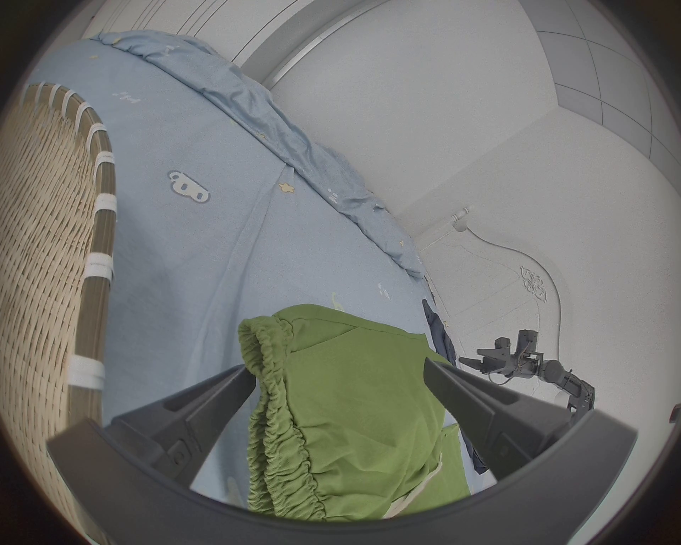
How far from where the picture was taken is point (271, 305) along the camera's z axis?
161 mm

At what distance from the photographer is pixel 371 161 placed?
134.9 centimetres

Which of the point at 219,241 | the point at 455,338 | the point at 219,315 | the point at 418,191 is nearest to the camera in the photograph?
the point at 219,315

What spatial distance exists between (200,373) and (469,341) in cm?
110.2

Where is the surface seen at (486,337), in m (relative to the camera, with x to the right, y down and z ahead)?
(0.752, 0.332, 0.759)

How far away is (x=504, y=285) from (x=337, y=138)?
1.466 meters

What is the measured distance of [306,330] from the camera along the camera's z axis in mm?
164

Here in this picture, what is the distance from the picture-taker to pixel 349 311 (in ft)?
0.855

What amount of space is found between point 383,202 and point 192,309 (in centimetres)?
175.8

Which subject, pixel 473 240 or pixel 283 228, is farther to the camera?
pixel 473 240

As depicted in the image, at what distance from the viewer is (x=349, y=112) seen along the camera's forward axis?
1.057 m

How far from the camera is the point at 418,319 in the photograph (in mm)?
542

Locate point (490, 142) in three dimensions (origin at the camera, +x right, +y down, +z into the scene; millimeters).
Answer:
(1388, -1204, 1172)

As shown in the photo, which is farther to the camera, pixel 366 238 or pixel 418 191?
pixel 418 191

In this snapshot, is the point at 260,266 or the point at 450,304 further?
the point at 450,304

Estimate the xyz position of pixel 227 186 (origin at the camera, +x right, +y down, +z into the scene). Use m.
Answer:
(-0.138, -0.106, 0.190)

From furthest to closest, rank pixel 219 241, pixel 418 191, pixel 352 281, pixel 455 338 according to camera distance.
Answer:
pixel 418 191 → pixel 455 338 → pixel 352 281 → pixel 219 241

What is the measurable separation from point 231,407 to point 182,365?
0.155 ft

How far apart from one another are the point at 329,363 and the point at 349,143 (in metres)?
1.515

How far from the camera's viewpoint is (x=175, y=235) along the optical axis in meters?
0.115

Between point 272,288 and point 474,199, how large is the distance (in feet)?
5.209

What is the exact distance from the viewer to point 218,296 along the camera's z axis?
0.402 ft

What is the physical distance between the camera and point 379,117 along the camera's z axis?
3.594 feet
